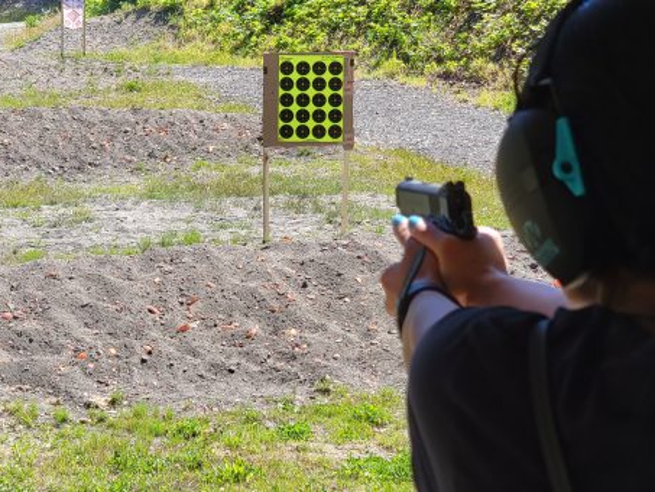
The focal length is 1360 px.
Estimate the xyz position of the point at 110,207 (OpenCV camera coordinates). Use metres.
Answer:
(-1.80, -0.32, 11.22)

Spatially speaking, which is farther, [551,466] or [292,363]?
[292,363]

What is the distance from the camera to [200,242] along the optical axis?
8867 mm

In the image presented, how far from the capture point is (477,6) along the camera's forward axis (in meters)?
22.8

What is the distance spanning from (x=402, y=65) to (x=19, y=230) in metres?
12.2

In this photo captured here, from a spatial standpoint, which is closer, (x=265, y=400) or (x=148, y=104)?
(x=265, y=400)

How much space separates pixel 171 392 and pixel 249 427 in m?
0.70

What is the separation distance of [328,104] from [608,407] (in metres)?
8.31

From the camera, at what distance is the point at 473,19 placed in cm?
2265

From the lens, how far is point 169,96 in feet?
57.8

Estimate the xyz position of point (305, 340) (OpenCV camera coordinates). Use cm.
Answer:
(-11, 47, 672)

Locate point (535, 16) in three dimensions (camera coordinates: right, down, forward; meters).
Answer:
(3.22, -3.54, 21.16)

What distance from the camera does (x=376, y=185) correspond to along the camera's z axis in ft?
38.8

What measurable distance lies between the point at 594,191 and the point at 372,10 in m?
23.1

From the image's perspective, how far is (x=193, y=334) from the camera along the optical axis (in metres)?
6.78

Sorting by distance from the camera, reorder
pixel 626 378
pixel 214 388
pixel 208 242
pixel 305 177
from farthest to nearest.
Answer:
pixel 305 177, pixel 208 242, pixel 214 388, pixel 626 378

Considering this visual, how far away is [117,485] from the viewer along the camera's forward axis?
4.73 m

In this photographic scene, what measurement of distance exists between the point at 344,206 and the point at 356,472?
4193mm

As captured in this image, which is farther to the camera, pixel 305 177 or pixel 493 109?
pixel 493 109

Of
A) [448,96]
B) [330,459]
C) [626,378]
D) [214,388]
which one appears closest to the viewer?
[626,378]

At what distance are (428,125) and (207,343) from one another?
1014cm

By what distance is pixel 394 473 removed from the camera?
16.2 feet

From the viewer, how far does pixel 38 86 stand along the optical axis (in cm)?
1890
